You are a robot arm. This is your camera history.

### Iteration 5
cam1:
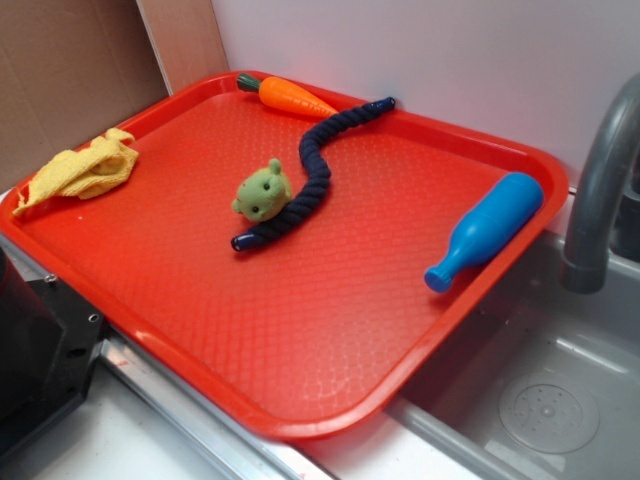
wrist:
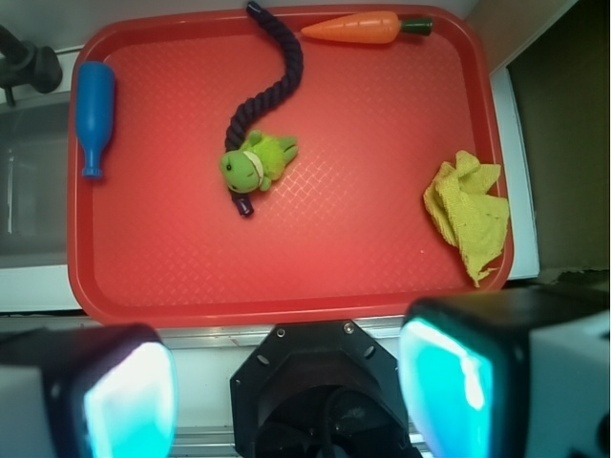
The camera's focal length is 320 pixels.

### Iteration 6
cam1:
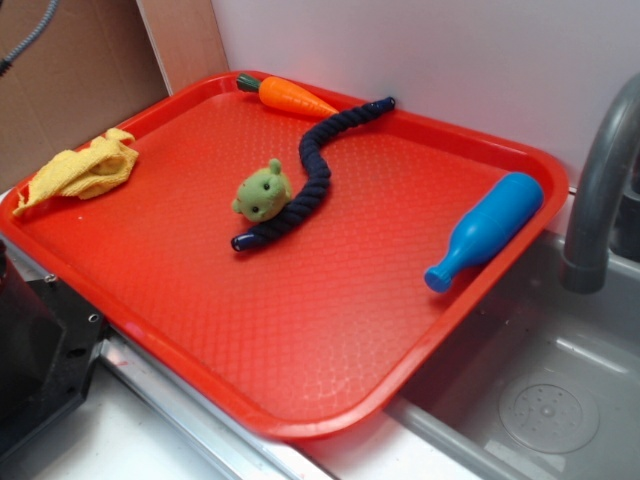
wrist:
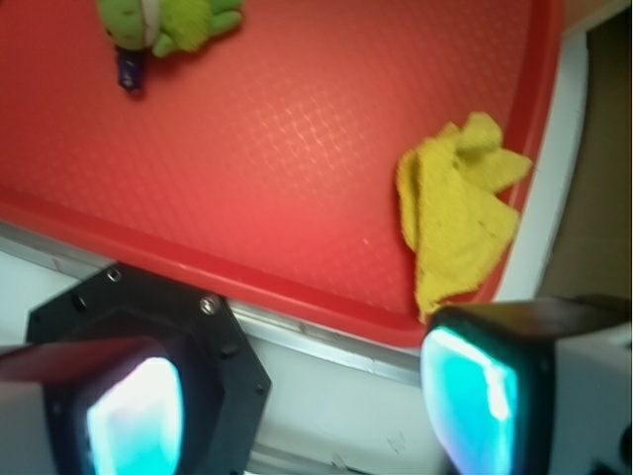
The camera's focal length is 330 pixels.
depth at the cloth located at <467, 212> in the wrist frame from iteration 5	29.3 cm
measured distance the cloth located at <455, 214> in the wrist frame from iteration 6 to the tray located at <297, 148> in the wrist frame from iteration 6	10.9 cm
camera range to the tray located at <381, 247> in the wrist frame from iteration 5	30.9 cm
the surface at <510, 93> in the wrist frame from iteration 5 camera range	33.0 cm
